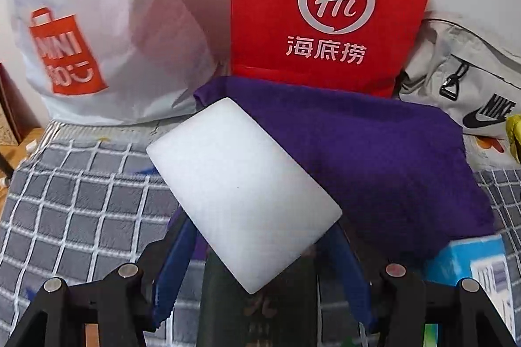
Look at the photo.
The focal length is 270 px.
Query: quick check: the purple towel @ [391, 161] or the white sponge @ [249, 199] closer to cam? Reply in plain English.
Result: For the purple towel @ [391, 161] versus the white sponge @ [249, 199], closer to the camera is the white sponge.
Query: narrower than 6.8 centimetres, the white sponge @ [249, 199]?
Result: Yep.
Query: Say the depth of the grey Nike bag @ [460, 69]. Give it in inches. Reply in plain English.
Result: The grey Nike bag @ [460, 69] has a depth from the camera of 12.0 inches.
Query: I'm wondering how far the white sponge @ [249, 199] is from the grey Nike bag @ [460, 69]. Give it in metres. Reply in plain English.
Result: The distance from the grey Nike bag @ [460, 69] to the white sponge @ [249, 199] is 0.380 metres.
